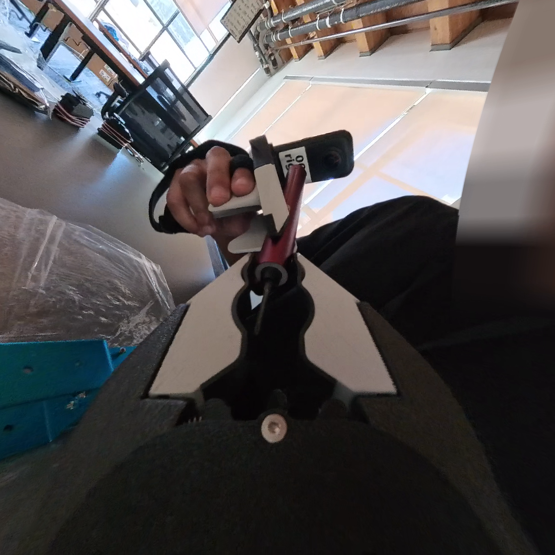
In terms of distance to the camera, which is greater: pixel (381, 173) or pixel (231, 320)?
Answer:
pixel (381, 173)
From where the camera stands, is pixel (86, 84) or pixel (55, 212) closer?
Answer:
pixel (55, 212)
I'd like the distance from the camera to pixel (35, 479). Use cm.
Answer:
11.1
